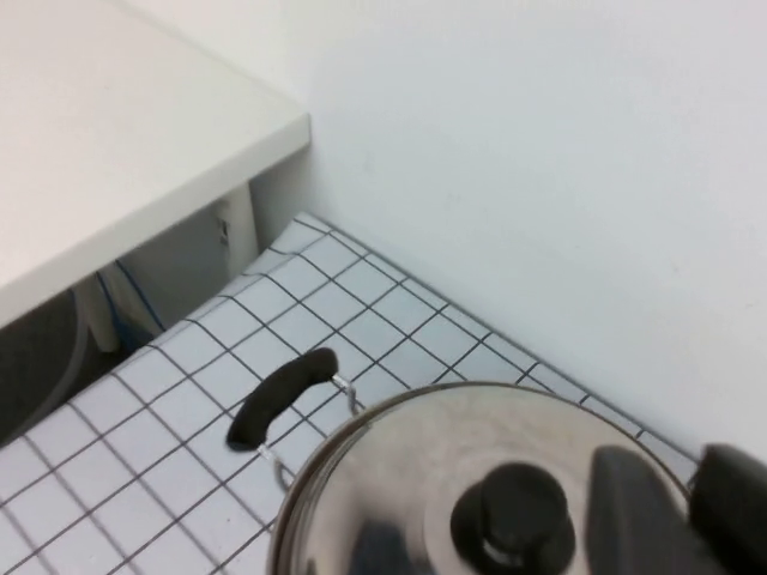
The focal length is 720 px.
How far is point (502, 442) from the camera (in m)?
0.380
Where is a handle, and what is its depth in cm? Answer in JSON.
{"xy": [313, 368], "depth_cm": 42.7}
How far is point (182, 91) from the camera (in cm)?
76.7
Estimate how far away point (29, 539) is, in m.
0.512
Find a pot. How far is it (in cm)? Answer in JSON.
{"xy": [427, 490], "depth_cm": 36.0}
